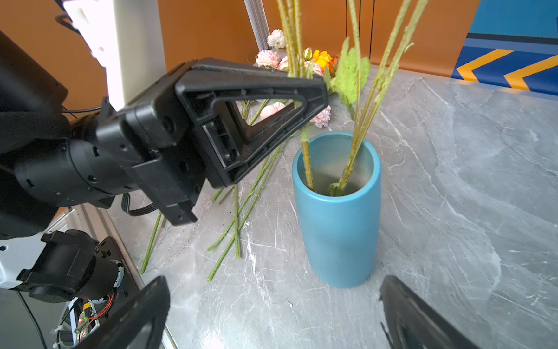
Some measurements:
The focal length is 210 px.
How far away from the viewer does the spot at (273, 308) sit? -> Roughly 0.329 m from the viewpoint.
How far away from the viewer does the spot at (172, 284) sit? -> Roughly 0.388 m from the viewpoint.
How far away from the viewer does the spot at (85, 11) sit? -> Roughly 0.096 m from the viewpoint.
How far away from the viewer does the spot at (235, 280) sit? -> Roughly 0.365 m from the viewpoint.
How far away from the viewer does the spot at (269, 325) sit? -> Roughly 0.318 m from the viewpoint.
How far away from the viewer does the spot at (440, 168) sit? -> Roughly 0.380 m from the viewpoint.
